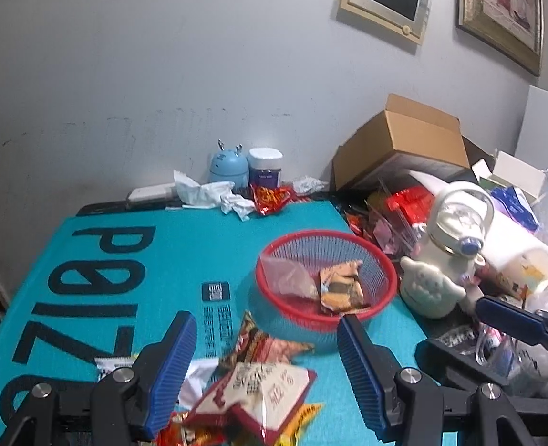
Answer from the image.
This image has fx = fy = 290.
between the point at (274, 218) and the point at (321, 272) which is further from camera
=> point at (274, 218)
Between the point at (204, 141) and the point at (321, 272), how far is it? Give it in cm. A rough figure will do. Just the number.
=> 39
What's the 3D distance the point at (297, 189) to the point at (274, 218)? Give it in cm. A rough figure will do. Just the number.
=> 10
